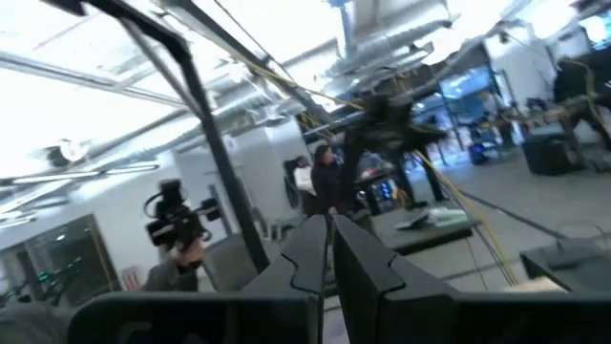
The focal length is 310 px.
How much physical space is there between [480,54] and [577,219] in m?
3.02

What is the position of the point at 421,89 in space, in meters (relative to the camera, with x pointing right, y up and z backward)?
(1.999, 1.412, -5.217)

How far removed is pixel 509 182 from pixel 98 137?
5.82 metres

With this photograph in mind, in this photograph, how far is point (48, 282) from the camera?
4772 mm

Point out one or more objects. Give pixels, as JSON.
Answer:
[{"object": "person", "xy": [324, 182]}]

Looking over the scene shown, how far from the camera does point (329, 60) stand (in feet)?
14.04

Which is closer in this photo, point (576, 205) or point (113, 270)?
point (576, 205)

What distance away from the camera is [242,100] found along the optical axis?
178.15 inches

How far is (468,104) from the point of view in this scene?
501.7 cm

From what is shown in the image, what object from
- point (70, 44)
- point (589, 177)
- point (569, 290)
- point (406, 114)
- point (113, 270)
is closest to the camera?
point (406, 114)

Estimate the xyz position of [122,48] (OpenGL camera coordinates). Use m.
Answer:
(-1.641, 1.142, -2.818)

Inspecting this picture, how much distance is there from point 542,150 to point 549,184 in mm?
608

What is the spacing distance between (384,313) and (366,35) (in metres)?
4.61

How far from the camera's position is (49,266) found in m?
4.78

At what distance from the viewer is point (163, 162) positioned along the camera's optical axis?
16.158ft

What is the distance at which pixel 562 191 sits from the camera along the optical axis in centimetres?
347.1

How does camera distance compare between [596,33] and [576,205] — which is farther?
[596,33]

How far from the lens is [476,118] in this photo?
16.289ft
